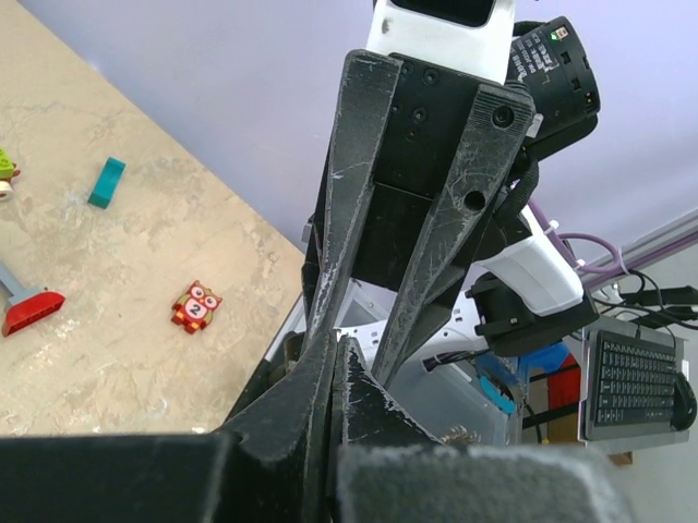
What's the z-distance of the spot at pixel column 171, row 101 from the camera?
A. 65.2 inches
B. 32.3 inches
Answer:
B
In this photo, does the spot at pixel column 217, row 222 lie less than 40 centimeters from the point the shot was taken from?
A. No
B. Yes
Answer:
A
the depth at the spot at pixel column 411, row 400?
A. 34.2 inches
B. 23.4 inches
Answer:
A
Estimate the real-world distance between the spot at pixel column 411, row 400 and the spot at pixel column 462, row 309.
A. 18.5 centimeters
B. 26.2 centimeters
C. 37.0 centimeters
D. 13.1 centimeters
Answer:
C
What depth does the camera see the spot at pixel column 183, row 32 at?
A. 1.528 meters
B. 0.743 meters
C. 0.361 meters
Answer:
B
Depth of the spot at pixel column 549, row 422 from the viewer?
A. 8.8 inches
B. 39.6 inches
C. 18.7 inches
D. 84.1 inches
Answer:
D
